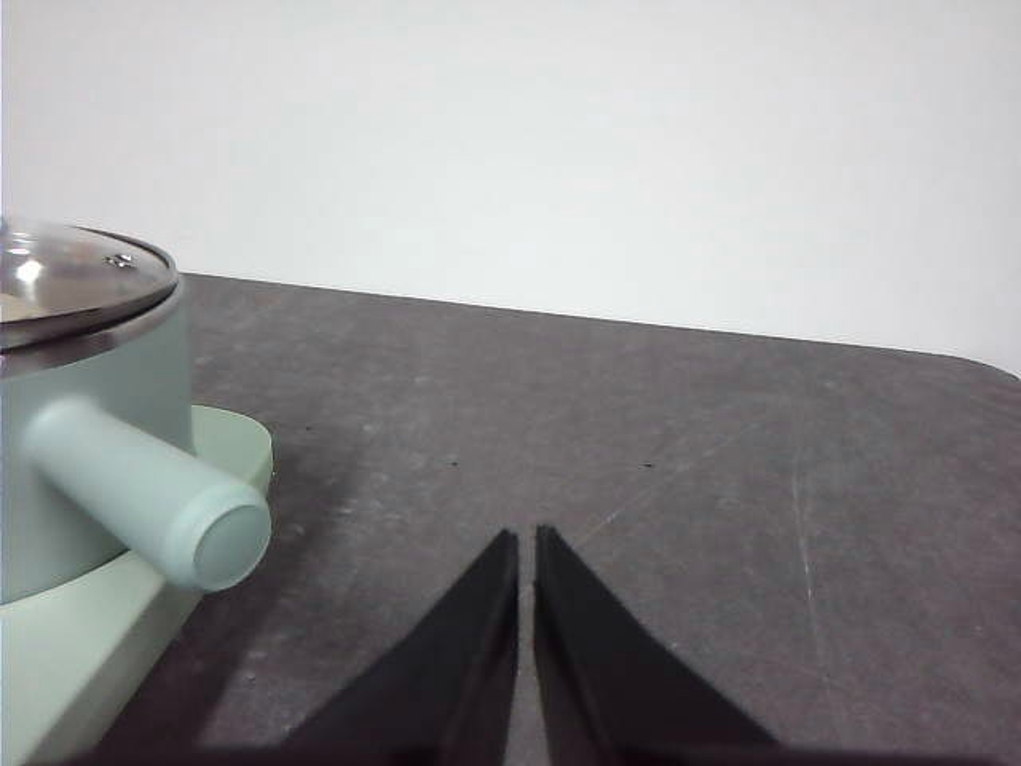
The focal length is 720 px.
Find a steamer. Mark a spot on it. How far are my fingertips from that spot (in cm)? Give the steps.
Where the fingertips would meet: pixel (529, 553), depth ≈ 12.3 cm
Steamer: pixel (72, 431), depth ≈ 22.2 cm
Ahead = object depth − fingertip depth = 22.2 − 12.3 = 9.9 cm
Right of the fingertips ≈ -13.9 cm
Down from the fingertips ≈ -1.4 cm
Distance = √(ahead² + right² + down²) = √(9.9² + (-13.9)² + (-1.4)²) = 17.1 cm
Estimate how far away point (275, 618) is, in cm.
31.9
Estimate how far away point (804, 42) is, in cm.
63.2
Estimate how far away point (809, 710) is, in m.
0.300
